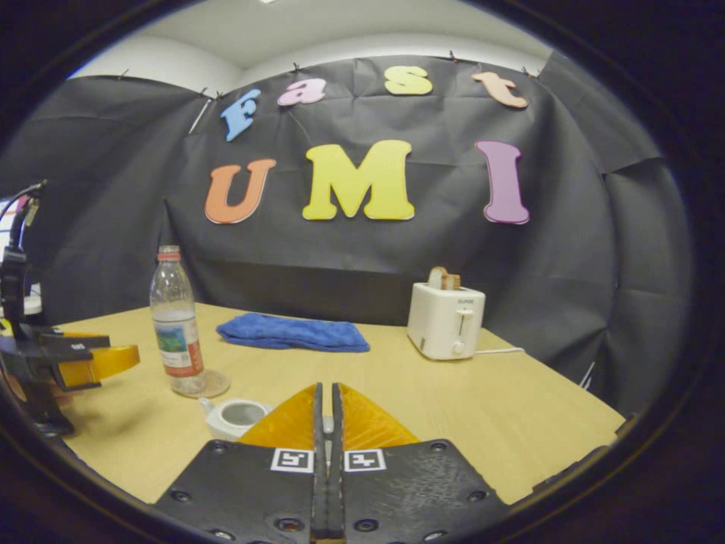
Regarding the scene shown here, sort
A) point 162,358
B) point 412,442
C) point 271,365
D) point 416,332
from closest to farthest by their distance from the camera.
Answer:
point 412,442, point 162,358, point 271,365, point 416,332

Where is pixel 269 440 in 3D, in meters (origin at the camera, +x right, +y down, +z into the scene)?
(-0.034, 0.074, 0.071)

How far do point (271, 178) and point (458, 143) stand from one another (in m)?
0.675

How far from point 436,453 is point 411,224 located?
720 millimetres

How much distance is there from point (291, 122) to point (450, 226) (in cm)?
77.5

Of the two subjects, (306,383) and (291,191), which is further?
(291,191)

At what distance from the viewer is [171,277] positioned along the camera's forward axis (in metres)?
0.236

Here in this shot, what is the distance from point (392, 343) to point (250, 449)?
0.576m

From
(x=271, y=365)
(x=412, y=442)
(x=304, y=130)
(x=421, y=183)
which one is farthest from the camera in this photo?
(x=304, y=130)

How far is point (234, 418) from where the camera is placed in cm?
17.1

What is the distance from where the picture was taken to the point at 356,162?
30.25 inches

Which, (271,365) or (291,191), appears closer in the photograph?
(271,365)

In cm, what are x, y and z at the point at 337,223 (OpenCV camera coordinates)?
(-7.4, -17.8, 78.0)

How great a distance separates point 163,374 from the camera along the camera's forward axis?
276 millimetres

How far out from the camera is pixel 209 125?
0.876 m

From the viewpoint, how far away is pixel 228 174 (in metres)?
0.865

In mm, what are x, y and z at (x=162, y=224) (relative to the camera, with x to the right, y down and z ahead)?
(-867, -275, 826)

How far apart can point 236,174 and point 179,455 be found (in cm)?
104.9

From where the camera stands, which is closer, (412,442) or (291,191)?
(412,442)

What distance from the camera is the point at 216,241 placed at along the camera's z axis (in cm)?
85.9

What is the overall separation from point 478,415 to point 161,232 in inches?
49.54

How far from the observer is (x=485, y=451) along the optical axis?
0.183 metres

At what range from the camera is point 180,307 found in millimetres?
242
